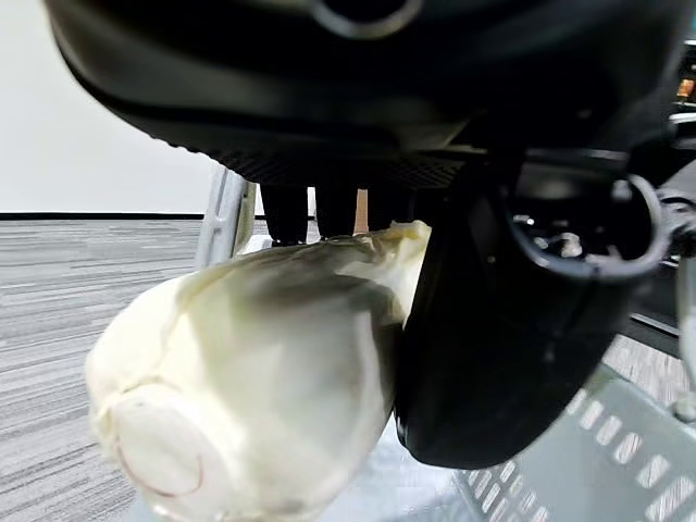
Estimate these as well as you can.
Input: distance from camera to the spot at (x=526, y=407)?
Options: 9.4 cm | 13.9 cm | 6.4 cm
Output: 6.4 cm
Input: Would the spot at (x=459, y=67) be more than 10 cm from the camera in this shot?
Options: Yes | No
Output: No
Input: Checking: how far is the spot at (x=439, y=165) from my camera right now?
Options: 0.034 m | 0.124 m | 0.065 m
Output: 0.065 m
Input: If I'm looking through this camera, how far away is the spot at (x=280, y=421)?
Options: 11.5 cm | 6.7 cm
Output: 6.7 cm
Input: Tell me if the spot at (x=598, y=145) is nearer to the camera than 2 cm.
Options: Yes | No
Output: No
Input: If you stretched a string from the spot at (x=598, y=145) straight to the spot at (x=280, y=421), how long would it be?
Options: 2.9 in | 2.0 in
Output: 2.9 in
